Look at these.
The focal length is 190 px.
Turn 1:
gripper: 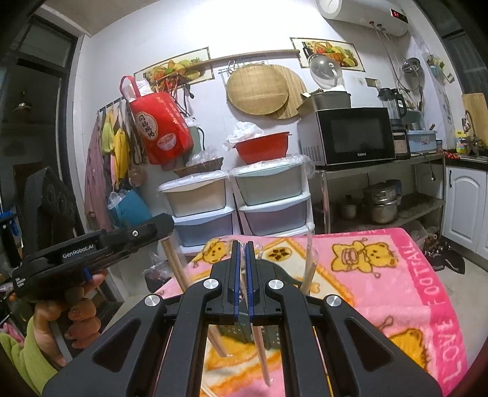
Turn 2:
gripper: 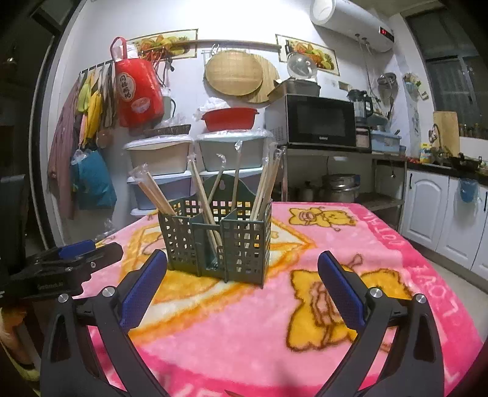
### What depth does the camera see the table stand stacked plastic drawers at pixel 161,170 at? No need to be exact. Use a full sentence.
Seen from the camera, the table stand stacked plastic drawers at pixel 161,170 lies at a depth of 829 millimetres.

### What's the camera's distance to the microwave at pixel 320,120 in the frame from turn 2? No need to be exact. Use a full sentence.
The distance between the camera and the microwave at pixel 320,120 in the frame from turn 2 comes out to 832 millimetres.

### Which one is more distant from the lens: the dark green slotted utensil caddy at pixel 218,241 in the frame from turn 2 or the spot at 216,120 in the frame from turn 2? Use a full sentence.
Between the dark green slotted utensil caddy at pixel 218,241 in the frame from turn 2 and the spot at 216,120 in the frame from turn 2, the one lying at greater depth is the spot at 216,120 in the frame from turn 2.

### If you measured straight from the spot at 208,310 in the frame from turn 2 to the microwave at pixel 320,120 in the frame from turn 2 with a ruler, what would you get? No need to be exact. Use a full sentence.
Between the spot at 208,310 in the frame from turn 2 and the microwave at pixel 320,120 in the frame from turn 2, the distance is 937 millimetres.

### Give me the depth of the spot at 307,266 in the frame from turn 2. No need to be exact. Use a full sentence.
The estimated depth of the spot at 307,266 in the frame from turn 2 from the camera is 304 millimetres.

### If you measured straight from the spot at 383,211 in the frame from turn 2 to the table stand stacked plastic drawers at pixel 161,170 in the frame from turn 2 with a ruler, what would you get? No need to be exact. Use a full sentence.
In the real scene, the spot at 383,211 in the frame from turn 2 and the table stand stacked plastic drawers at pixel 161,170 in the frame from turn 2 are separated by 1689 millimetres, point to point.

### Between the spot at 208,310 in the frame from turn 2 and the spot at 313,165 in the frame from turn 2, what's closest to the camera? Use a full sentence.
Out of the spot at 208,310 in the frame from turn 2 and the spot at 313,165 in the frame from turn 2, closest to the camera is the spot at 208,310 in the frame from turn 2.

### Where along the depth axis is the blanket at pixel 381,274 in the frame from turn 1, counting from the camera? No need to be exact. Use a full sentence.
Judging by eye, the blanket at pixel 381,274 in the frame from turn 1 is 355 millimetres from the camera.

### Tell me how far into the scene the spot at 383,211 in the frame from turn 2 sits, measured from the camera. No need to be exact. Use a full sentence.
The image puts the spot at 383,211 in the frame from turn 2 at a depth of 1282 millimetres.

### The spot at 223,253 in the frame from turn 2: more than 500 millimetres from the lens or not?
no

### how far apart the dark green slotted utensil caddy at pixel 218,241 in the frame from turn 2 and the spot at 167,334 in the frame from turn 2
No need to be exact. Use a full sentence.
Going straight from the dark green slotted utensil caddy at pixel 218,241 in the frame from turn 2 to the spot at 167,334 in the frame from turn 2 covers 154 millimetres.

